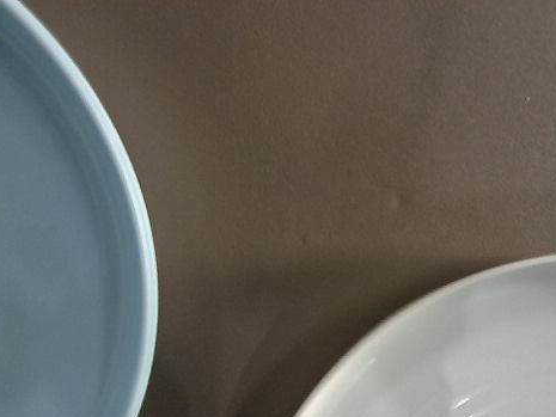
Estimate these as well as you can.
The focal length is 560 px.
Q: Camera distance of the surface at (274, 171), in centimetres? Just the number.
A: 15.6
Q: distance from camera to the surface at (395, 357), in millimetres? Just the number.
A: 155
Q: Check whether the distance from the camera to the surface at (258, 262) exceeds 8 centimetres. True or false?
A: true
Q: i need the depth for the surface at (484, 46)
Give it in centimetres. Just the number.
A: 15.4
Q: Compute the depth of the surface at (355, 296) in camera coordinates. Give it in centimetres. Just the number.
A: 16.1
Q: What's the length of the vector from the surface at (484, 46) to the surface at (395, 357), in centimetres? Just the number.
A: 9.0
